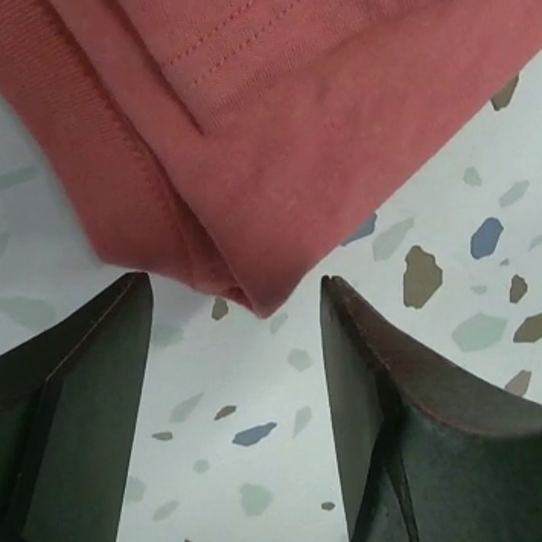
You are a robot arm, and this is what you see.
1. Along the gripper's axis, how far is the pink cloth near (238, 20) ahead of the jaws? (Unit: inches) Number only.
1.1
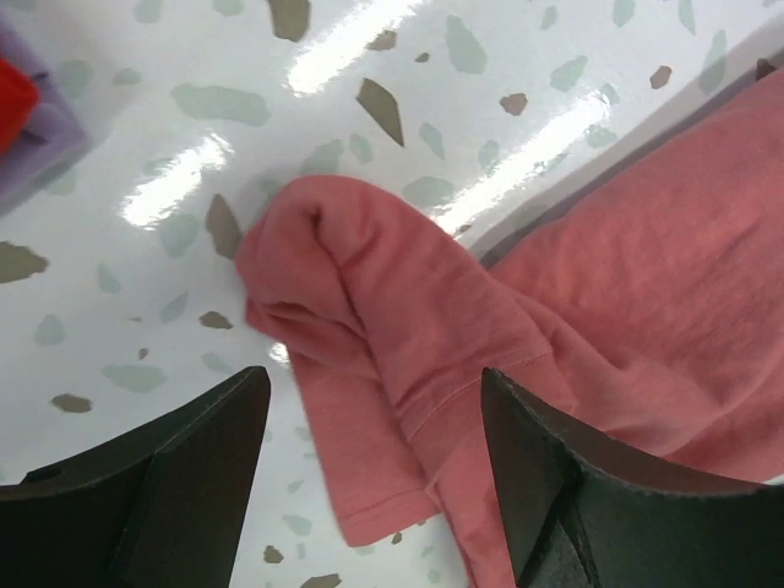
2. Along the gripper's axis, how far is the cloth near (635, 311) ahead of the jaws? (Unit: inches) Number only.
1.8
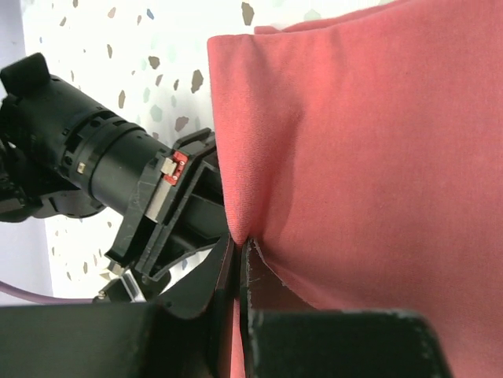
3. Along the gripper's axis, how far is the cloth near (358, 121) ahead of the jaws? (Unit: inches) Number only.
1.9
